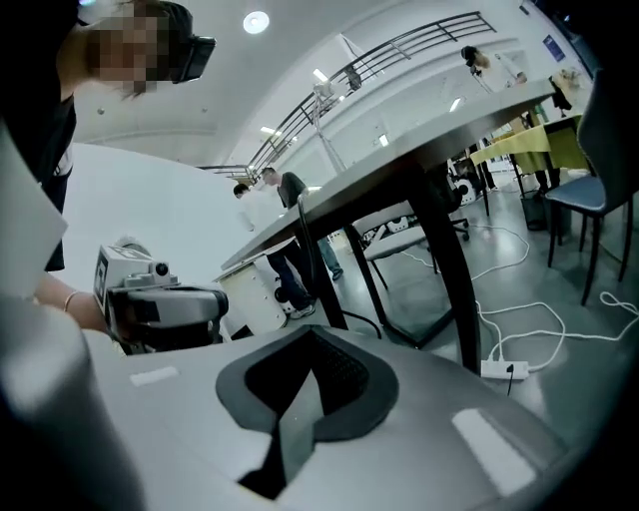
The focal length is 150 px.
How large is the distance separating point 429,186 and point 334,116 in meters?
3.377

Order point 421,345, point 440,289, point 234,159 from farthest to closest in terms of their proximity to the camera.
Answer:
point 234,159, point 440,289, point 421,345

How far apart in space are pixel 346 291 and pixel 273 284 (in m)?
0.815

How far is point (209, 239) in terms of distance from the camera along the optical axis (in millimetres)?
1683

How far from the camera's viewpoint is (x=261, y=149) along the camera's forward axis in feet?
12.619

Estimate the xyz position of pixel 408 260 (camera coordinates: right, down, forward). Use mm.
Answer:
(965, 74, 1415)

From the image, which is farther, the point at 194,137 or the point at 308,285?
the point at 194,137

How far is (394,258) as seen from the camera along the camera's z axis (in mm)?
1640

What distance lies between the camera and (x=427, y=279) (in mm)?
994

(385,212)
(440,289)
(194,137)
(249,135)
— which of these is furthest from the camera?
(249,135)

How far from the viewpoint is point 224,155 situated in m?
4.756

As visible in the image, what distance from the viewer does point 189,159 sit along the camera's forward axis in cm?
436.7

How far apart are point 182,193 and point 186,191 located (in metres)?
0.066

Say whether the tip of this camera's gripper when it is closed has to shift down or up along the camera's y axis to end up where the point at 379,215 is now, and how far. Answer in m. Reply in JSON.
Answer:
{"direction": "up", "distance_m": 0.347}

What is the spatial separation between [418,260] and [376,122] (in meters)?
3.453

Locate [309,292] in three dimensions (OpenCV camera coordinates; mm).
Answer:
(-67, 438, 1660)

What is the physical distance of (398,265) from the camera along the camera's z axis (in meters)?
1.443

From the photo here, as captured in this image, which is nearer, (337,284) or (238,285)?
(238,285)

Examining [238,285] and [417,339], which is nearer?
[417,339]

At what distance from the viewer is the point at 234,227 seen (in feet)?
6.633

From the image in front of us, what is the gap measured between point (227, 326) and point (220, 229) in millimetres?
1247

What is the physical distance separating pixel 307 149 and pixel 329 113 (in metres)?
0.915

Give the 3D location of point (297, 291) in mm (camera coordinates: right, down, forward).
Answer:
(-183, 388, 1507)

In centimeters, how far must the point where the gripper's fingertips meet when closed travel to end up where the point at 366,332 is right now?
94.0

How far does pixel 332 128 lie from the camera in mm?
2561

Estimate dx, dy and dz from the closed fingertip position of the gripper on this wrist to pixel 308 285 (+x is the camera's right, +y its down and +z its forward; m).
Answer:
(-0.069, 0.296, 1.513)

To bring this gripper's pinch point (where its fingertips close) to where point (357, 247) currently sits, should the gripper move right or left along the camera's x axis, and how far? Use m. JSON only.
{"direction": "right", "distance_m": 0.215}
